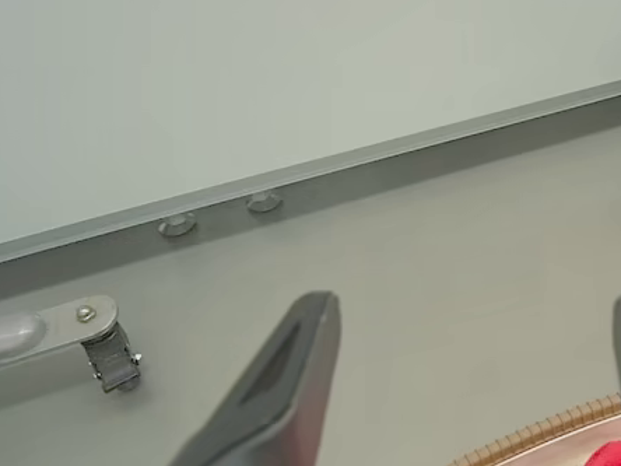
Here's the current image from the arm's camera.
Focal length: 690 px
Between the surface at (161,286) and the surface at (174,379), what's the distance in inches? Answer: ~6 inches.
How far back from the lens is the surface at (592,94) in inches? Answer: ~32 inches.
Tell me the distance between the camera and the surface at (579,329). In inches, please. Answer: ~25 inches.
